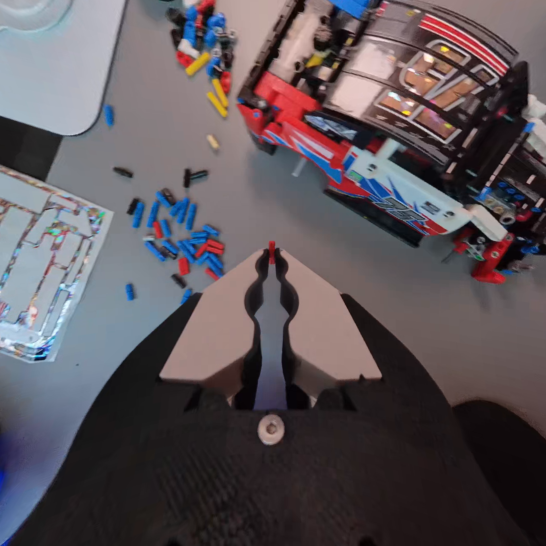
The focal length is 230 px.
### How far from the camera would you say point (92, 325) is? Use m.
0.227 meters

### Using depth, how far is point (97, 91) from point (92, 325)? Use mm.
216 millimeters

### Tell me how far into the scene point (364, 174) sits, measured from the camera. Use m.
0.167 meters

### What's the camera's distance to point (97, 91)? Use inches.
8.0 inches

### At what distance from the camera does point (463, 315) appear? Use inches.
8.3 inches

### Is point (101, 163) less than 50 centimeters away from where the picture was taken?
yes

